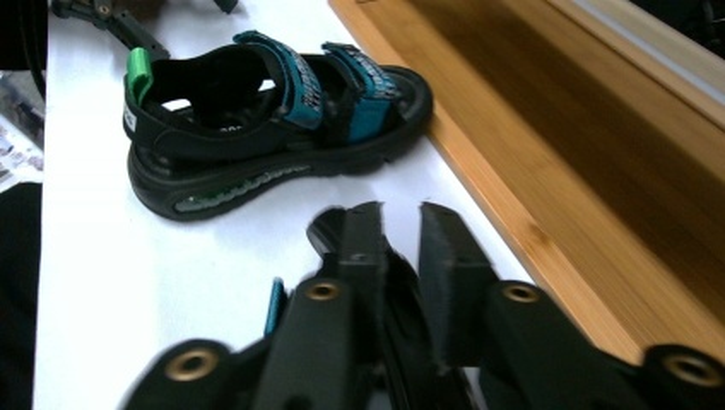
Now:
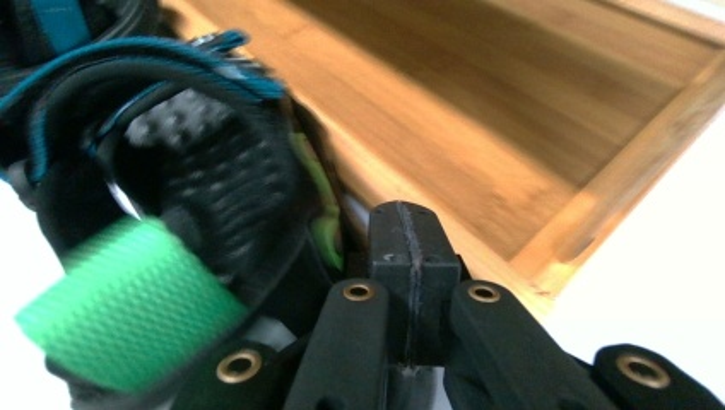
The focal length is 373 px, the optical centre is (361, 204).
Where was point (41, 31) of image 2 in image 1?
[349, 125]
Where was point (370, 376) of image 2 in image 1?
on the gripper
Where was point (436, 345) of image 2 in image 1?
on the gripper
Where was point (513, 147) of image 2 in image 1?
out of view
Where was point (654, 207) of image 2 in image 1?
out of view
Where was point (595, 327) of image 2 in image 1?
out of view
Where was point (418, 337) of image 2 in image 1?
moved
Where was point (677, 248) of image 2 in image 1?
out of view
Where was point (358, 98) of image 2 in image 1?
[608, 265]
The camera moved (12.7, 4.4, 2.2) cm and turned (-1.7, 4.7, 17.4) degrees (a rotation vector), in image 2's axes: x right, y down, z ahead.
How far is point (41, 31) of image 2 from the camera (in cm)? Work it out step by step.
Match in image 1: (349, 125)
Lens distortion: small
Without the rotation = (349, 125) rotated by (1.7, -4.7, -17.4) degrees = (293, 125)
Shift in x = 293 - 41 = 252 px
Pixels from centre = 293 - 361 = -68 px
Depth = (focal length * move right - pixels from centre * move ahead) / shift = (373 * 12.7 - (-68) * 2.2) / 252 = (4737.1 - (-149.6)) / 252 = 4886.7 / 252 = 19.4 cm
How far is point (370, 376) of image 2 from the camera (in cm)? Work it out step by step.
Match in image 1: it moves with the camera, so can't triangulate
Estimated depth ≈ 5.1 cm
